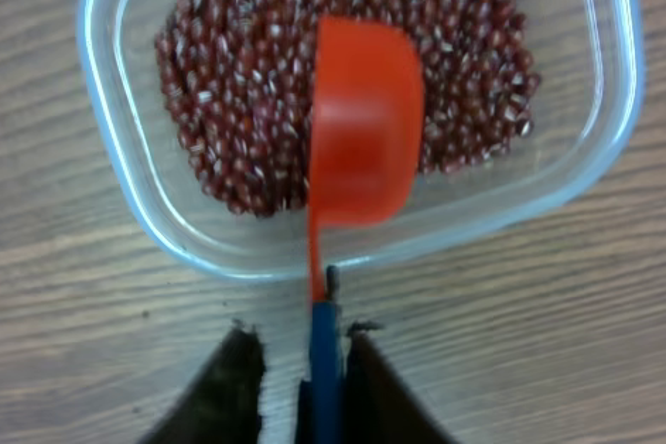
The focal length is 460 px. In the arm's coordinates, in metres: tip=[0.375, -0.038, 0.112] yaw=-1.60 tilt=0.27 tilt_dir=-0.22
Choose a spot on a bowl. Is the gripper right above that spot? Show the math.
Bowl: pixel (577, 0)
Spot straight below the gripper: (296, 220)
Offset right in the picture ≈ 0.123 m
Offset up in the picture ≈ 0.100 m
Picture right, in the arm's axes = (cos(yaw), sin(yaw)) = (cos(-1.60), sin(-1.60)) = (-0.029, -1.000)
Picture up, in the arm's axes = (-sin(yaw), cos(yaw)) = (1.000, -0.029)
Move = offset right · picture right + offset up · picture up = 0.123 · (-0.029, -1.000) + 0.100 · (1.000, -0.029) = (0.096, -0.126) m
Goal = tip + move = (0.375, -0.038) + (0.096, -0.126) = (0.471, -0.164) m
Distance to move = √(0.096² + (-0.126)²) = 0.158 m
Lined up (within 0.02 m)? 0.158 ≥ 0.02, so no
